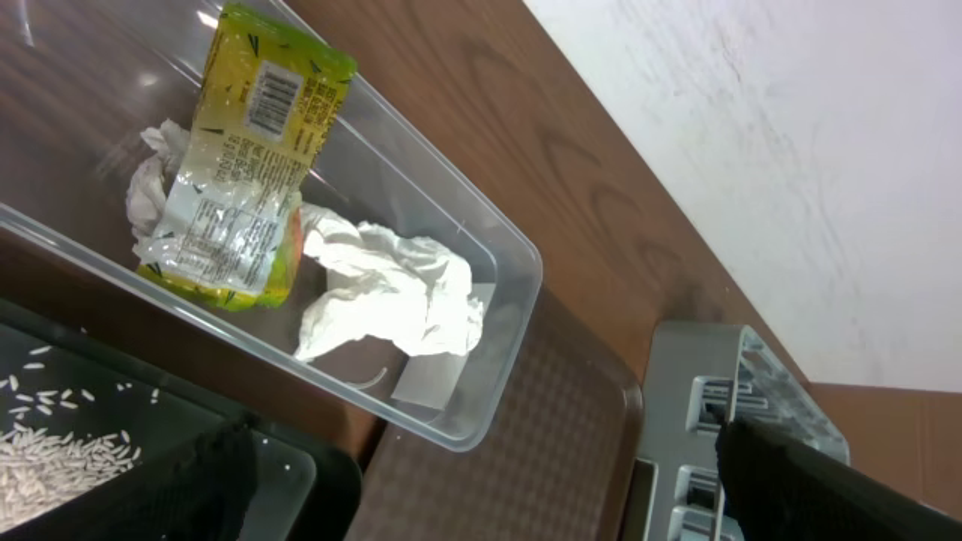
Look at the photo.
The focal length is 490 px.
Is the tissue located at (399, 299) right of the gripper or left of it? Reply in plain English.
For alignment with the tissue located at (399, 299), the direction of travel is left.
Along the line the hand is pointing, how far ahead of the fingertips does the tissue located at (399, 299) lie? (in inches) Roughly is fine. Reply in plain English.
Along the tool axis, the tissue located at (399, 299) sits beyond the tool tip by 7 in.
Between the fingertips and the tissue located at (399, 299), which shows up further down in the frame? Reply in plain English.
In the frame, the fingertips appear further down.
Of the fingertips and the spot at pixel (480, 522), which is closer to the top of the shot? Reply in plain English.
The fingertips are nearer the top of the shot than the spot at pixel (480, 522).
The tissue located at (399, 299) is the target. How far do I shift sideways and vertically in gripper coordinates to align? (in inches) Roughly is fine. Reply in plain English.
To line the gripper up with the tissue located at (399, 299) in its own frame, it should move 2 in to the left and 3 in down.
